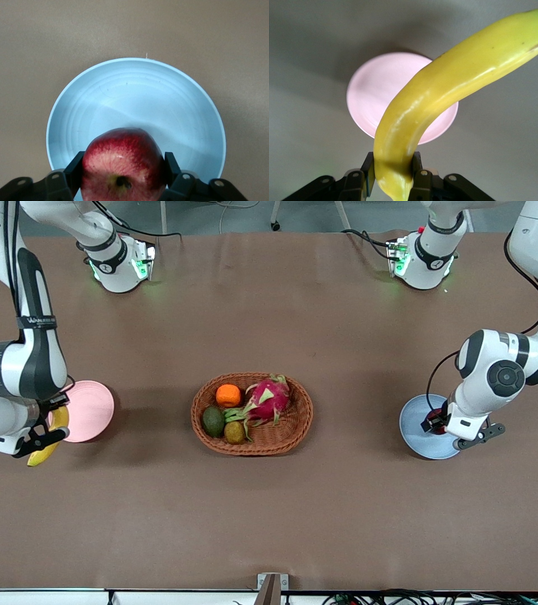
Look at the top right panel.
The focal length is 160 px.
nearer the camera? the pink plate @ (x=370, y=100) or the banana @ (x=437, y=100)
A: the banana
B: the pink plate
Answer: A
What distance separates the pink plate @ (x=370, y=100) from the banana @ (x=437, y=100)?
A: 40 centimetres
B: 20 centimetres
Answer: B
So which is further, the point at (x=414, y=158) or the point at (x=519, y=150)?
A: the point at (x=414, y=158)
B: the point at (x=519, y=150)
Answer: B
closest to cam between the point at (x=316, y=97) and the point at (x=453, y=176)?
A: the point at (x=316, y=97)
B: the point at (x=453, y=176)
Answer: B
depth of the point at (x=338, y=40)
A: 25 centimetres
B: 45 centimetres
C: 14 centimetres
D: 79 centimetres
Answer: A
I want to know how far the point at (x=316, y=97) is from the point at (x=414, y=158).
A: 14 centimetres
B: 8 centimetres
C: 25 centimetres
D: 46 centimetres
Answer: C
